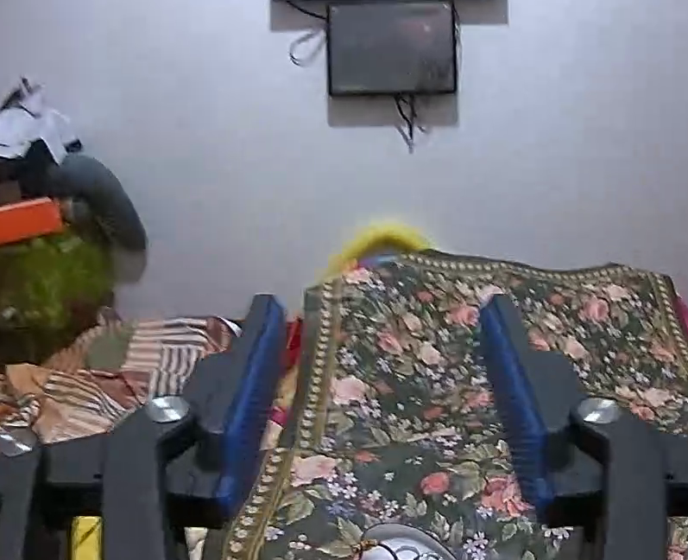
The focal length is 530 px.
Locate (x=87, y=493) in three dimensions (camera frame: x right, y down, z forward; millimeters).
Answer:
(-44, 39, 80)

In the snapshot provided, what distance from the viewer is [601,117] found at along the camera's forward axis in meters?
1.540

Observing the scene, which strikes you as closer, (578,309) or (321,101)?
(578,309)

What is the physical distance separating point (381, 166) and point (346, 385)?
3.404 feet

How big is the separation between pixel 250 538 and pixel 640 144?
5.541ft

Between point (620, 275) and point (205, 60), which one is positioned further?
point (205, 60)

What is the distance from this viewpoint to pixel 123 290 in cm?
191.5

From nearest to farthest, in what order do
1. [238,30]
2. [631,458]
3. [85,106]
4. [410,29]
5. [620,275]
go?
[631,458]
[620,275]
[410,29]
[238,30]
[85,106]

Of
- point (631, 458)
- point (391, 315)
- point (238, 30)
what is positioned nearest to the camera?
point (631, 458)

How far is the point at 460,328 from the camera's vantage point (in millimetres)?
935

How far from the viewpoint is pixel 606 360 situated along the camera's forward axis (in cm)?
84.8

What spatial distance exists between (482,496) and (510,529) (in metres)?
0.047

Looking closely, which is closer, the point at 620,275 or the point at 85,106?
the point at 620,275

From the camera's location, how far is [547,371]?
0.328 feet

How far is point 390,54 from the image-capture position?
4.837 ft

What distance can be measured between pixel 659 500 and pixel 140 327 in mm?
1303

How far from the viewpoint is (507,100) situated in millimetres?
1555

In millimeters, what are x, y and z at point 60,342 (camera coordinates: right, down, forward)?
(-905, 238, 1534)

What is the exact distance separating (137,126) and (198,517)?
1835mm

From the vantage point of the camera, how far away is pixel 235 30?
156.0cm

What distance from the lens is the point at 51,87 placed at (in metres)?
1.667

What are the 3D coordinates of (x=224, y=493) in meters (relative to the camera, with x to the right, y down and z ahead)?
(-0.020, 0.036, 0.083)

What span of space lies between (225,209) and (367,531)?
1.472m
